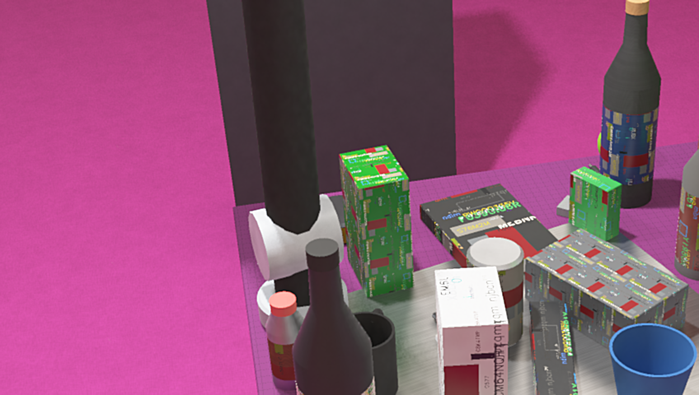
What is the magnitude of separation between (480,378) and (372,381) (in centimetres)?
12.7

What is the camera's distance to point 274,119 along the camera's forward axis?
48.57 inches

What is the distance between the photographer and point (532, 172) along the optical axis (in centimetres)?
169.0

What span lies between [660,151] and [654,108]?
221mm

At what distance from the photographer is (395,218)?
1.39 meters

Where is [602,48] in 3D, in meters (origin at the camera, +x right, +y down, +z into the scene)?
(0.897, -0.531, 3.963)

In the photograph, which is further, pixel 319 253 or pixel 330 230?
pixel 330 230

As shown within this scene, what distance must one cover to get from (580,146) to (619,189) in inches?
75.43

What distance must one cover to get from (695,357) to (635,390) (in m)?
0.07

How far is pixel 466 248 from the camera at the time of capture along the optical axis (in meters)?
1.48

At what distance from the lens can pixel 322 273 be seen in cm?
100.2

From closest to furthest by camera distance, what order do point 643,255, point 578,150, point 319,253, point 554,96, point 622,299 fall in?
point 319,253 → point 622,299 → point 643,255 → point 578,150 → point 554,96

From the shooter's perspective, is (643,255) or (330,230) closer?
(330,230)

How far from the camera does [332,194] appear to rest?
65.92 inches

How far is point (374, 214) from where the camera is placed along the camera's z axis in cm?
138.1

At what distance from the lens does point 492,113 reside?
3.59m

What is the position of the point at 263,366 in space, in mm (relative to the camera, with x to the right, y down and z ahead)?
(-103, 203, 1340)

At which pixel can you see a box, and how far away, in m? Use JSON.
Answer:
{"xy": [594, 203], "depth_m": 1.501}
